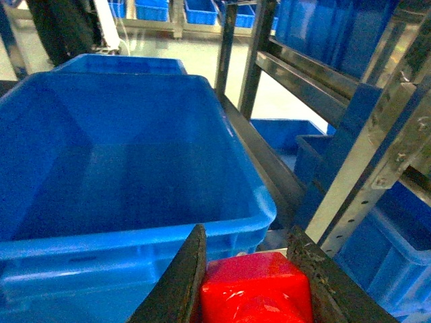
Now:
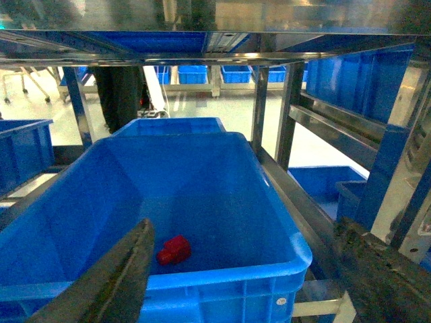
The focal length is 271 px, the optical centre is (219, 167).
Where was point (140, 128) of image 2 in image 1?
[88, 65]
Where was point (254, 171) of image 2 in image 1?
[218, 119]
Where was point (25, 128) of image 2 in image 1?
out of view
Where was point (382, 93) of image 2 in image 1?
[354, 43]
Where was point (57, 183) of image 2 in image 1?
out of view
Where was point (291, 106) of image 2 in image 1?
[259, 52]
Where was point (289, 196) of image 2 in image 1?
[250, 147]
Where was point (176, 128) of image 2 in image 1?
[131, 68]
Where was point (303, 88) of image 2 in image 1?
[272, 34]
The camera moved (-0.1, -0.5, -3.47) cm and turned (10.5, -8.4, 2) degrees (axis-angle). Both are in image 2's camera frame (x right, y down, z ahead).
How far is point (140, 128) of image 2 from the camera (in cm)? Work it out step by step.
Match in image 1: (88, 65)
Lens distortion: small
With the camera's turn undone = (88, 65) rotated by (-10.5, 8.4, -2) degrees = (137, 126)
Disparity in x = 137 − 140 = -3 px, too small to triangulate
Depth ≈ 105.8 cm
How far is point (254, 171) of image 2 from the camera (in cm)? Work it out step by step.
Match in image 1: (218, 119)
Lens distortion: small
With the camera's turn undone = (218, 119) rotated by (-10.5, 8.4, -2) degrees = (257, 168)
Disparity in x = 257 − 254 = 3 px, too small to triangulate
Depth ≈ 45.6 cm
